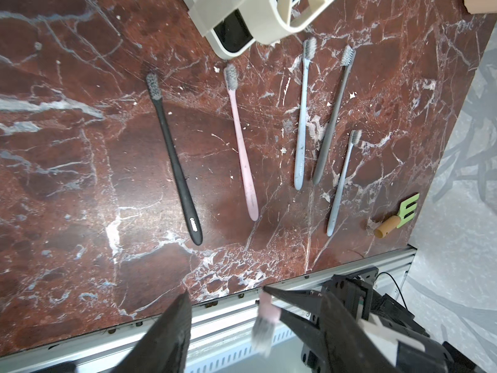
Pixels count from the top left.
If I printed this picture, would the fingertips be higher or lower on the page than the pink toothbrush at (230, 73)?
lower
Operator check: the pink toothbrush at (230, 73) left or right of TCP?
left
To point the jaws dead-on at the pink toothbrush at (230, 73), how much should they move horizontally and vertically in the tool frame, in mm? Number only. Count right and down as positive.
[-25, -87]
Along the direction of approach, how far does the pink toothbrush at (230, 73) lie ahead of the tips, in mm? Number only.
176
